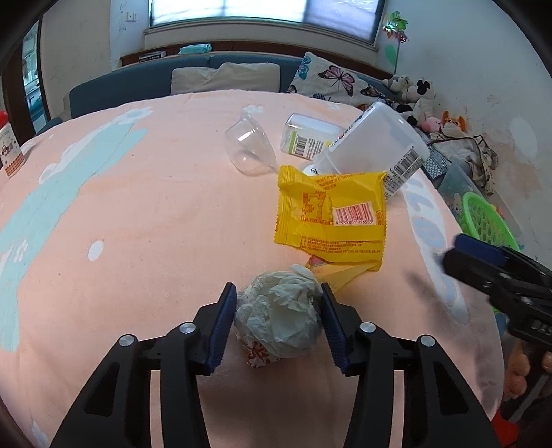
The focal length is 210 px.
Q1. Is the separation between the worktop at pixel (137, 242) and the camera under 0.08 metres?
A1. No.

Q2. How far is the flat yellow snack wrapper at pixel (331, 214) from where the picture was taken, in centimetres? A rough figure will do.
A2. Somewhere near 15 centimetres.

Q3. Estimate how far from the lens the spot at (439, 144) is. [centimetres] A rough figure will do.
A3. It's roughly 75 centimetres from the lens.

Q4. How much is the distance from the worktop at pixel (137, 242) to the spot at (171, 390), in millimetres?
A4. Straight line: 148 millimetres.

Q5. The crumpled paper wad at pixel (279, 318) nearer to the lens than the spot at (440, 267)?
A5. Yes.

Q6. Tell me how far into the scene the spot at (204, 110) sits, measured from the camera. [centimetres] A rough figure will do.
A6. Around 33 centimetres.

